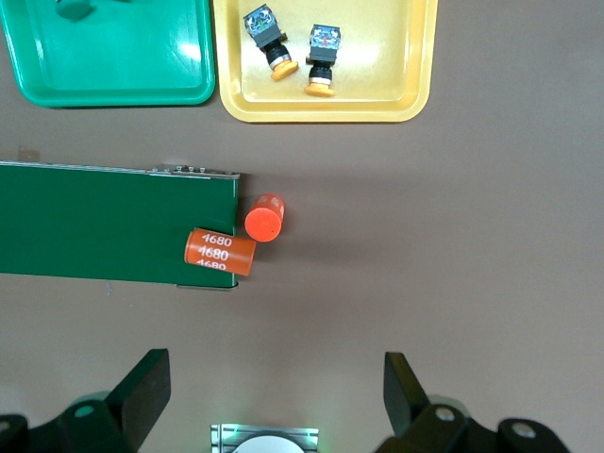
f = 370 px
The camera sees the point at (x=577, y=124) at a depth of 49.5 cm.
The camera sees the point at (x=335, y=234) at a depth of 54.7 cm.
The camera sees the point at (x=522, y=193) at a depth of 52.6 cm.
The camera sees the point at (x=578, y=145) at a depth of 50.4 cm.
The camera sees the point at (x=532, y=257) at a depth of 55.6 cm.
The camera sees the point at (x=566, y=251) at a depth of 55.3 cm.
